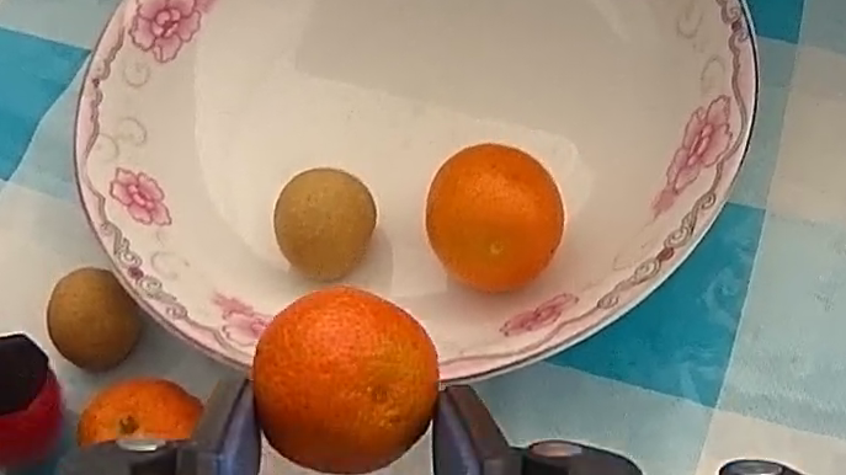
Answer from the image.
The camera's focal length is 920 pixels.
Q: How wide is the orange seen at <342, 371> where the fingers would close on it?
A: 2.8 cm
Q: Who's farther from the camera here, the flowered plate or the tomato seen at <21, 438>?
A: the flowered plate
Q: What's the range from the camera to the orange seen at <342, 371>?
A: 13.4 cm
